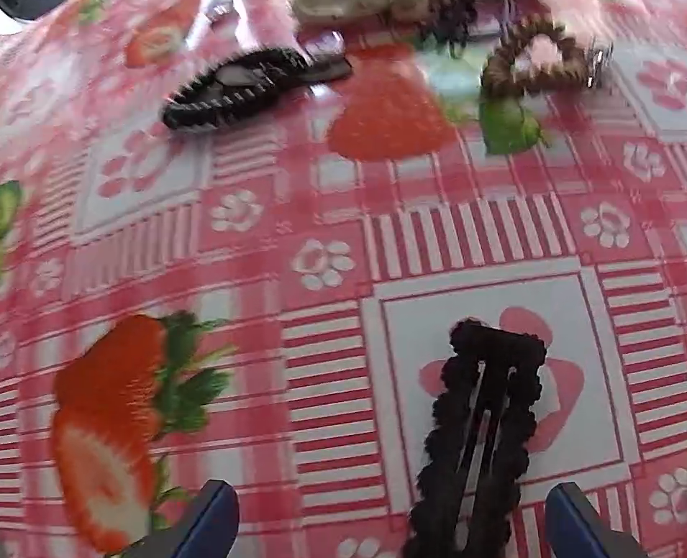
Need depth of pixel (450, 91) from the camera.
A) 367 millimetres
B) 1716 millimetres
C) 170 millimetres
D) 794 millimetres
C
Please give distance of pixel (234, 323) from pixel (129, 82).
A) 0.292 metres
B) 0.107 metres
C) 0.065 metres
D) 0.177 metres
D
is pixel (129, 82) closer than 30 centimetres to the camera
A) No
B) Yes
B
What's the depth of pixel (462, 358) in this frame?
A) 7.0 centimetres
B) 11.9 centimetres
B
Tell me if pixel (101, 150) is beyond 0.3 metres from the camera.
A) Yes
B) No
B
